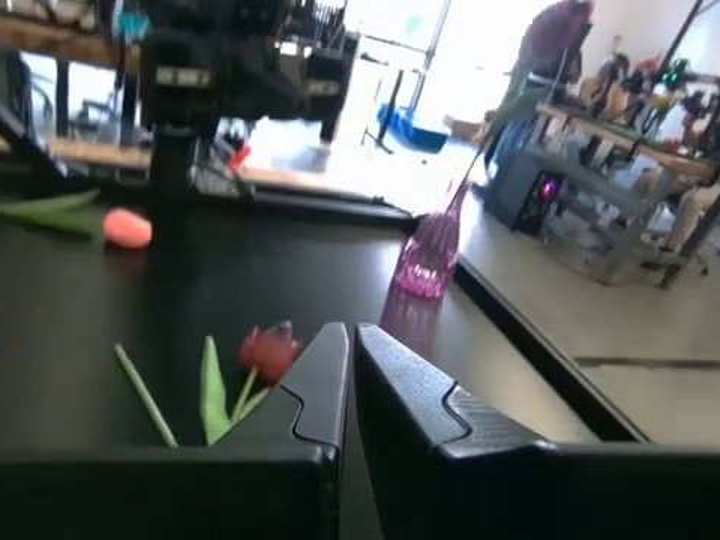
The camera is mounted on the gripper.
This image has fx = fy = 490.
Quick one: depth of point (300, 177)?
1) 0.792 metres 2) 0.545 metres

1) 0.792 metres

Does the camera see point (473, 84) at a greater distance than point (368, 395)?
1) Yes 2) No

1) Yes

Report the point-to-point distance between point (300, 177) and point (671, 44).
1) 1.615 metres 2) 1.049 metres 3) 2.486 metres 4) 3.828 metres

4) 3.828 metres

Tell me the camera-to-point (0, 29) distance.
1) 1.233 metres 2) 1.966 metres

1) 1.233 metres

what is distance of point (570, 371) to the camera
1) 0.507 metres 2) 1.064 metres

1) 0.507 metres

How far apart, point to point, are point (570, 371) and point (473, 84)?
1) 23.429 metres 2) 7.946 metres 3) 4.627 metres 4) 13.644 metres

3) 4.627 metres

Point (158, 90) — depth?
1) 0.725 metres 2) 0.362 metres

2) 0.362 metres

